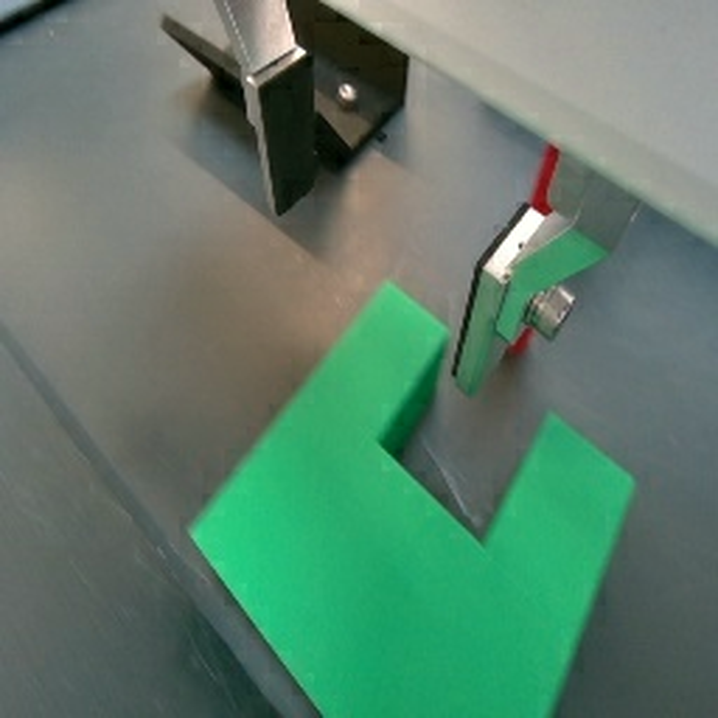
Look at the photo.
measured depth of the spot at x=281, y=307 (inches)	8
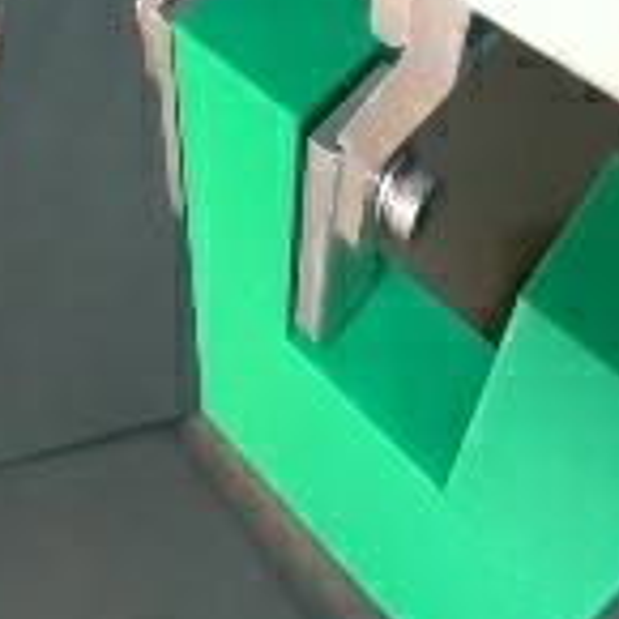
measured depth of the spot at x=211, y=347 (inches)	7
